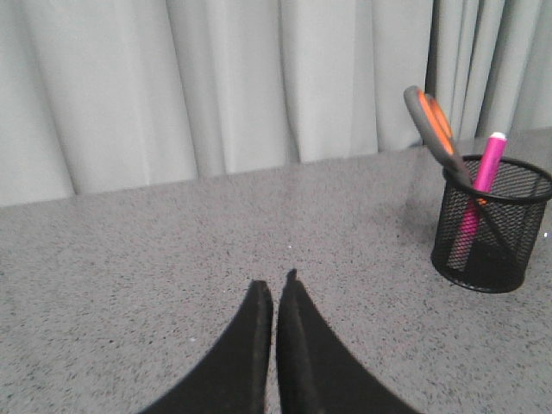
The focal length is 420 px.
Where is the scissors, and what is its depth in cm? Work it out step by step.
Pixel: (426, 112)
Endpoints: (413, 86), (461, 183)
Size in the image = √((461 − 413)² + (183 − 86)²) = 108 px
Actual size ≈ 9.1 cm
Depth = focal length × actual size / size in the image = 420 × 9.1 / 108 = 35.4 cm
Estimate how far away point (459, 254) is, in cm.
38.1
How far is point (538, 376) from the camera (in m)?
0.30
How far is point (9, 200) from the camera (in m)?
0.53
